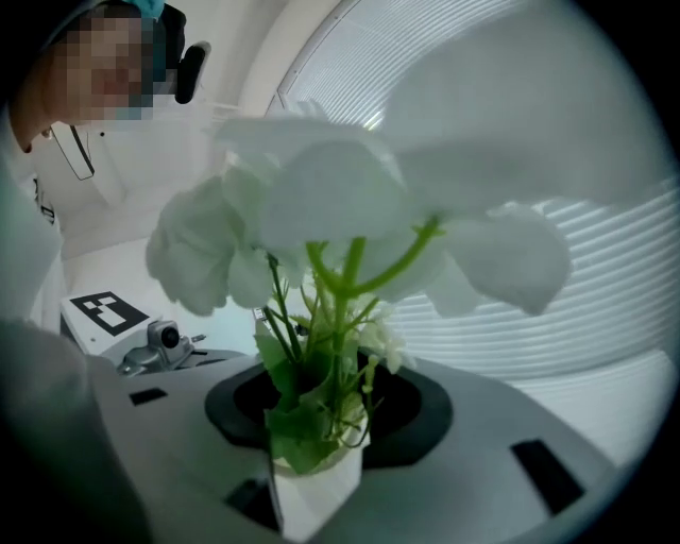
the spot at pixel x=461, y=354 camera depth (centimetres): 32.3
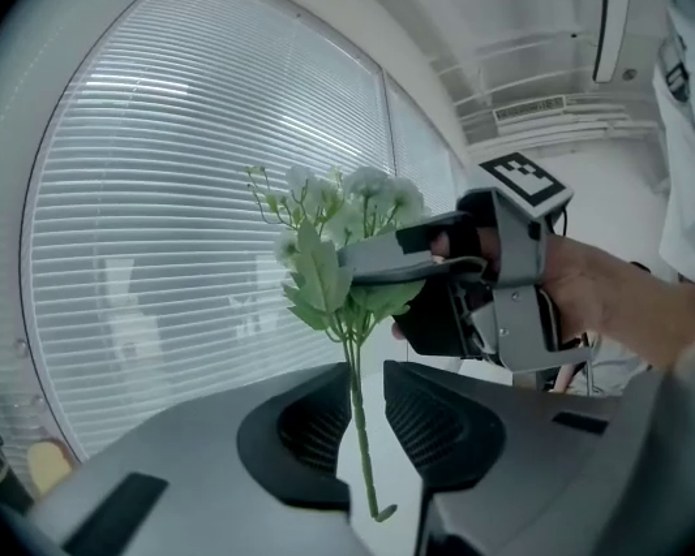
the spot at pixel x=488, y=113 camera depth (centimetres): 175.7
